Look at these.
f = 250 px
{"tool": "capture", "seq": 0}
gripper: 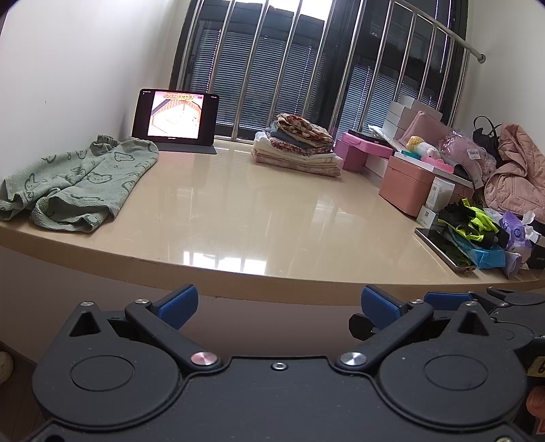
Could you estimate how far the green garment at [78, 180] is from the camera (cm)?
About 35.1 cm.

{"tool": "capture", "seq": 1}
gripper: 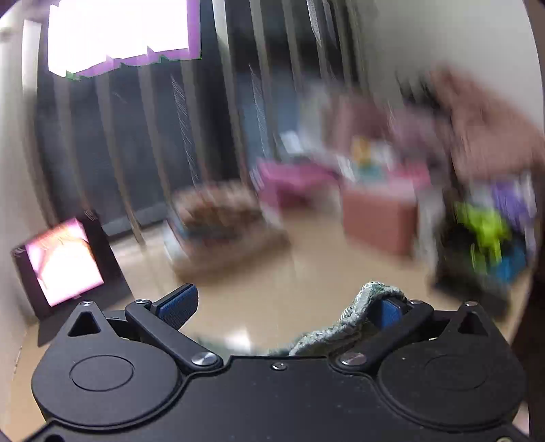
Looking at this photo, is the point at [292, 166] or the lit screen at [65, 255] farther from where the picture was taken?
The point at [292, 166].

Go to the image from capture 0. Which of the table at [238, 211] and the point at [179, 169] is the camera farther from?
The point at [179, 169].

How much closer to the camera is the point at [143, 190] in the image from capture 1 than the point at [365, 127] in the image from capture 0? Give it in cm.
32.7 cm.

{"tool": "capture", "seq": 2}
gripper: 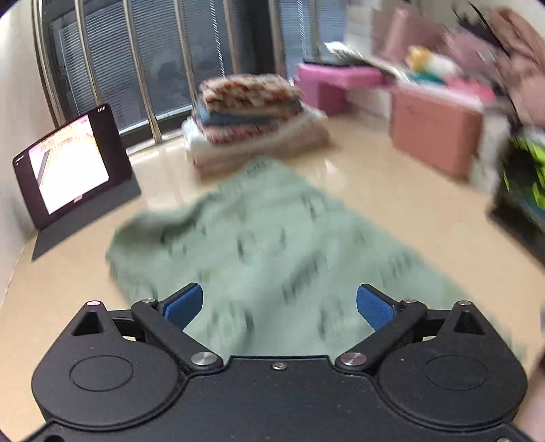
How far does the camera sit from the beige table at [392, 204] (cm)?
About 32.8 cm.

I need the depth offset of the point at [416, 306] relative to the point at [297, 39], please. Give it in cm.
About -57.4 cm.

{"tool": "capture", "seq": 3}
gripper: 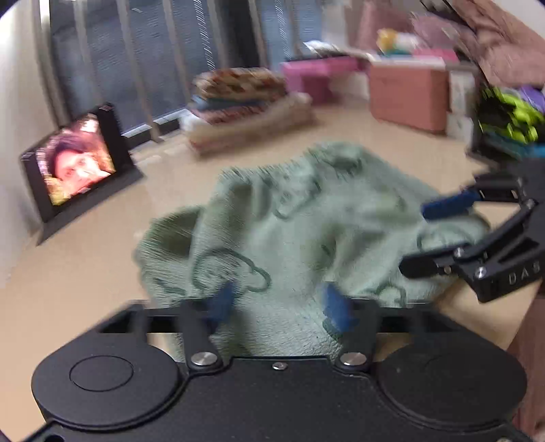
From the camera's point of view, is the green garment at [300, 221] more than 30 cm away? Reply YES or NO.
NO.

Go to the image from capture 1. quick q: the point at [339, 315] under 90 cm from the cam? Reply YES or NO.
YES.

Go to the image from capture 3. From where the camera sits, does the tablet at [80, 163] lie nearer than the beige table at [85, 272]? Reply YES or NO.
NO.

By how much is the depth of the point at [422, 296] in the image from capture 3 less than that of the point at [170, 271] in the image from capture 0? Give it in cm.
12.4 cm.

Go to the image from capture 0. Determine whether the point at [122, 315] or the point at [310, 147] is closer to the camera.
The point at [122, 315].

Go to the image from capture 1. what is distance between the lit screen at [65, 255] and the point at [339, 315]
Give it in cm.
About 62.2 cm.

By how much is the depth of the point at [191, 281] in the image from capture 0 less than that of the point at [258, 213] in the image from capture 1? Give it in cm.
29.8 cm.

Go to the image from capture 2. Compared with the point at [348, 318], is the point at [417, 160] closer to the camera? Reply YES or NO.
NO.

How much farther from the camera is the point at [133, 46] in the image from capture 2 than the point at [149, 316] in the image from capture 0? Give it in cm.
35.7 cm.

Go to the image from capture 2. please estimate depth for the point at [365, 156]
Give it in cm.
About 44.2 cm.

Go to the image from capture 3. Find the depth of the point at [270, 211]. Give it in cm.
About 23.6 cm.

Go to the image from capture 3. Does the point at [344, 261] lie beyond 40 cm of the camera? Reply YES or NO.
NO.

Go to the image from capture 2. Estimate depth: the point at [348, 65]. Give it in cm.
About 52.7 cm.

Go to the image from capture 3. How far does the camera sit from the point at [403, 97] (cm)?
About 40.5 cm.

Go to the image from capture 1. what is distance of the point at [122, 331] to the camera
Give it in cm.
About 7.8 cm.

